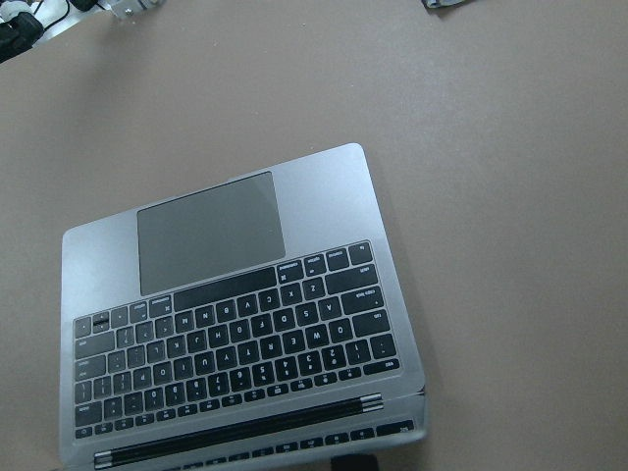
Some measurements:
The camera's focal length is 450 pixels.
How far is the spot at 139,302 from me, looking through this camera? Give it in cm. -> In camera coordinates, the spot at 139,302 has a depth of 39.7 centimeters.
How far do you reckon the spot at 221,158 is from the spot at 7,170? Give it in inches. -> In the real scene, the spot at 221,158 and the spot at 7,170 are separated by 10.3 inches, point to point.
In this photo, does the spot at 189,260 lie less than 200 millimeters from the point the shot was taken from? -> No
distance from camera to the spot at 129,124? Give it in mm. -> The distance from the camera to the spot at 129,124 is 481 millimeters.
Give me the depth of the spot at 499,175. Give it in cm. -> The camera is separated from the spot at 499,175 by 36.5 centimeters.
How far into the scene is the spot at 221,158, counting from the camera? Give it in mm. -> From where the picture was taken, the spot at 221,158 is about 438 millimeters away.
